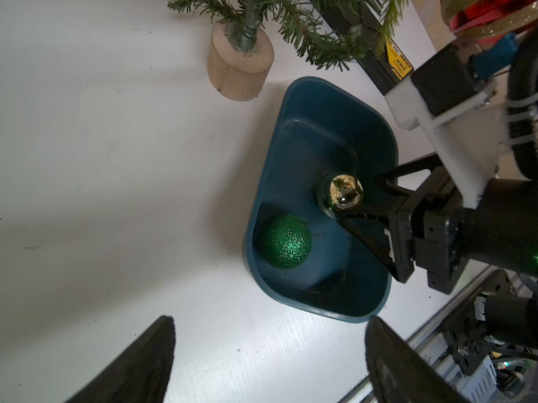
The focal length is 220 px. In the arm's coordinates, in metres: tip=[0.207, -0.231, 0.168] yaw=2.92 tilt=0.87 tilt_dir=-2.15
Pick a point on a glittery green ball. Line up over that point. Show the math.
Glittery green ball: pixel (285, 237)
Going straight down, the gripper lands at: (212, 301)
Gap right in the picture ≈ 0.060 m
Gap up in the picture ≈ 0.058 m
Picture right, in the arm's axes = (cos(yaw), sin(yaw)) = (cos(2.92), sin(2.92)) = (-0.976, 0.220)
Picture up, in the arm's axes = (-sin(yaw), cos(yaw)) = (-0.220, -0.976)
Move = gap right × picture right + gap up × picture up = 0.060 × (-0.976, 0.220) + 0.058 × (-0.220, -0.976) = (-0.071, -0.043) m
Target = tip + move = (0.207, -0.231) + (-0.071, -0.043) = (0.136, -0.274) m
Length of the move = √((-0.071)² + (-0.043)²) = 0.083 m
Lined up before the move (within 0.02 m)? 0.083 ≥ 0.02, so no
